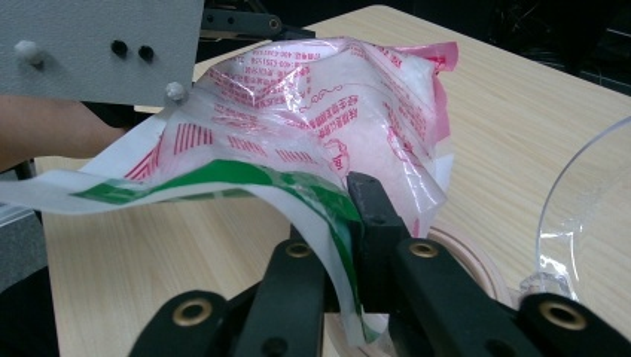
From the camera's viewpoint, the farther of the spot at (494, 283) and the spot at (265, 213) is the spot at (265, 213).
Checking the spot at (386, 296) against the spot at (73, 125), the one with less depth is the spot at (386, 296).
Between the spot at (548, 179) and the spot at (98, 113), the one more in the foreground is the spot at (98, 113).
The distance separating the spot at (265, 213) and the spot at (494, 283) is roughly 7.6 inches.
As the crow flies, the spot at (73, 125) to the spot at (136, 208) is 6.0 inches.
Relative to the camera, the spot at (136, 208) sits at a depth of 11.7 inches.
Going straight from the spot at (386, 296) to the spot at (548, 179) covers 11.8 inches.
